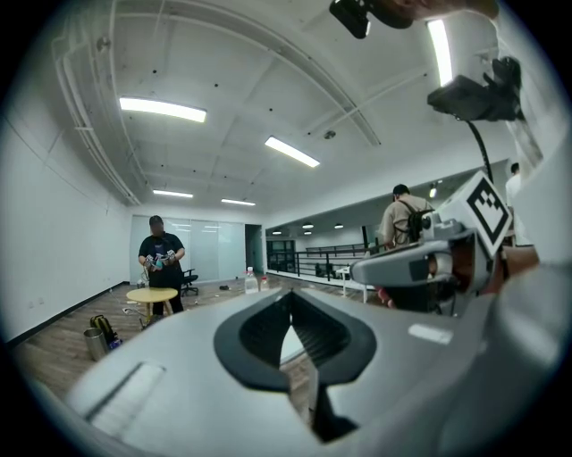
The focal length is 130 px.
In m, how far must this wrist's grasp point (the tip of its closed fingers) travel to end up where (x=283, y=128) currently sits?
3.149

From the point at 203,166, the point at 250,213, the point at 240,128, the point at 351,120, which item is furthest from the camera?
the point at 250,213

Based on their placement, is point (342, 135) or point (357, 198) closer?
point (342, 135)

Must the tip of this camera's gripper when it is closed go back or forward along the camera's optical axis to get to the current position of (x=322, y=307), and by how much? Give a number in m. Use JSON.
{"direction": "back", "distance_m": 0.035}

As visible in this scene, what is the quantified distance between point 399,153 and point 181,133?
484.8 cm

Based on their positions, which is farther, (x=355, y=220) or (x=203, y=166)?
(x=355, y=220)

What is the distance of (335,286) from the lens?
3.258 meters

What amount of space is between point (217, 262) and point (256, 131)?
449.1 cm

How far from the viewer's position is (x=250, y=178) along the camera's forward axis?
4.578 m

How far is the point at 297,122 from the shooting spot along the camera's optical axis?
7.775 ft

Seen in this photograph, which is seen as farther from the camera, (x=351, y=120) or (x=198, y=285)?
(x=198, y=285)

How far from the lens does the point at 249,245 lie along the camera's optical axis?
231.01 inches

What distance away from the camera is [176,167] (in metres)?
3.240

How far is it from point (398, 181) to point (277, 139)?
8.685ft

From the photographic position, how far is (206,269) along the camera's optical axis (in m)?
4.322

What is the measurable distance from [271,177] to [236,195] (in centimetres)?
178.0

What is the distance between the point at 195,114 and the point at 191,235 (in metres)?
4.231

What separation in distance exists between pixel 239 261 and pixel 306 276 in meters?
2.704

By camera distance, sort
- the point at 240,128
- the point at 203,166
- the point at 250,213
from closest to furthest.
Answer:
the point at 240,128 < the point at 203,166 < the point at 250,213

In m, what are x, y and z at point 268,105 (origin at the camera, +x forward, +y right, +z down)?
(1.948, -0.306, -2.076)

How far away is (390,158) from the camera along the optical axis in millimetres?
2502

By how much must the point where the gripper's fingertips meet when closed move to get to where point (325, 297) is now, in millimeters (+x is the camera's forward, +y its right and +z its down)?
(-25, 20, -1)

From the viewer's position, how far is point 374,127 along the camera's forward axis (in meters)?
2.114

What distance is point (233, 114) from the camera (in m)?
2.043

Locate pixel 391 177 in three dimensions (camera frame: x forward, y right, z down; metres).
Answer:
(2.487, 2.379, -1.012)

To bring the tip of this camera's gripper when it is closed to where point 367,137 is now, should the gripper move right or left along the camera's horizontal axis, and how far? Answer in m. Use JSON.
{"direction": "right", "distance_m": 1.790}

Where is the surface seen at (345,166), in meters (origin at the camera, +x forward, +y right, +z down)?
(3.363, 1.630, -1.529)
